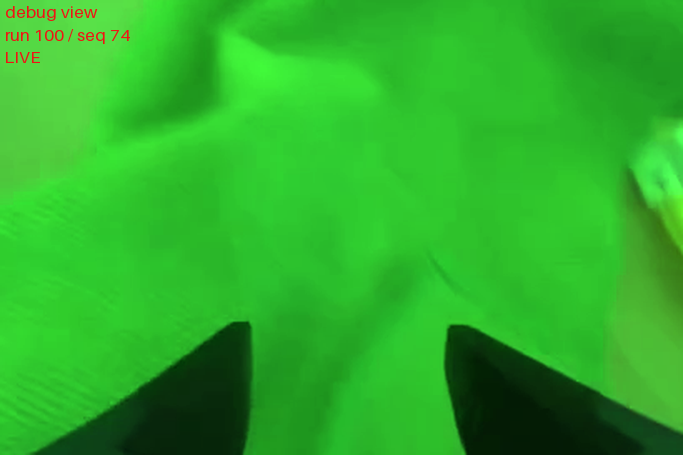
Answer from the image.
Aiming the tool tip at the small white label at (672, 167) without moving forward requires 10 centimetres right and 2 centimetres up.
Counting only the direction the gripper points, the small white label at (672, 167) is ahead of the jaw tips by 7 centimetres.
